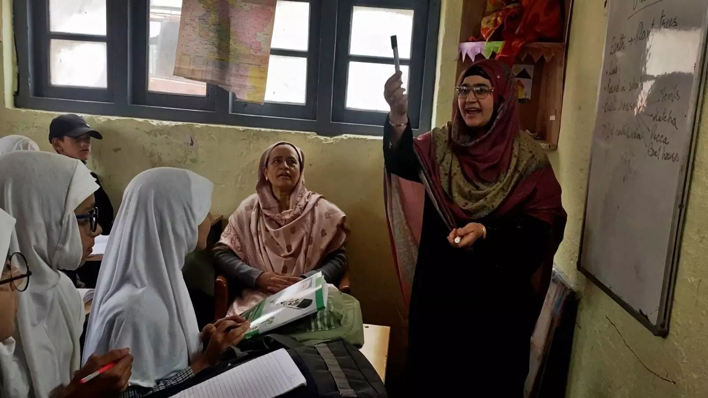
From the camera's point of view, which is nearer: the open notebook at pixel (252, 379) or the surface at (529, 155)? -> Measured from the camera, the closer of the open notebook at pixel (252, 379) and the surface at (529, 155) is the open notebook at pixel (252, 379).
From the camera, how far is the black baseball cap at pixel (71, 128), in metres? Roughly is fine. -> From the viewpoint of this photo, the black baseball cap at pixel (71, 128) is 2.51 metres away.
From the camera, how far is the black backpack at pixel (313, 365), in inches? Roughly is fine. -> Seen from the camera, the black backpack at pixel (313, 365) lies at a depth of 54 inches.
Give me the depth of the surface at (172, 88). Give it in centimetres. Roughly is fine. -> The estimated depth of the surface at (172, 88) from the camera is 275 centimetres.
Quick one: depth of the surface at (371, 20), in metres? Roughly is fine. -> The distance from the camera to the surface at (371, 20) is 2.66 metres.
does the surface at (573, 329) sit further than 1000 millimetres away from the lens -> Yes.
